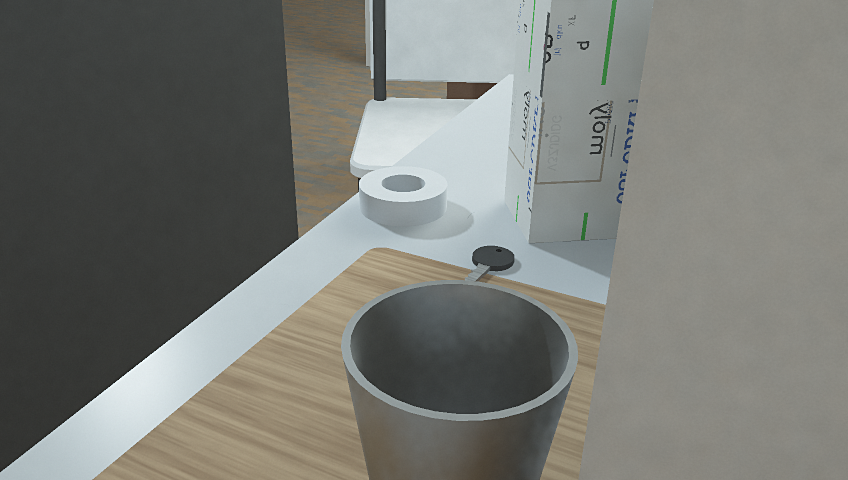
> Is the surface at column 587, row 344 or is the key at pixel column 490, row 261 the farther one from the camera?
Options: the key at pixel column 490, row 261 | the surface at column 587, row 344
the key at pixel column 490, row 261
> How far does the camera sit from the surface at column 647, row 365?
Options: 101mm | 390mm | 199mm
199mm
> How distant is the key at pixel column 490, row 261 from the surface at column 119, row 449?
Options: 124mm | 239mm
239mm
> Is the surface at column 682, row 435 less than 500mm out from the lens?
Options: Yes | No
Yes
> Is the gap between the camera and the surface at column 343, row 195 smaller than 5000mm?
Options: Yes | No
Yes
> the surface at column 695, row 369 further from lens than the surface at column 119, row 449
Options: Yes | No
No
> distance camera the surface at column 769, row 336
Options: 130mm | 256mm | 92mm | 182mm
182mm
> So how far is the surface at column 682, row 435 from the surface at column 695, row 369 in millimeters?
23mm.
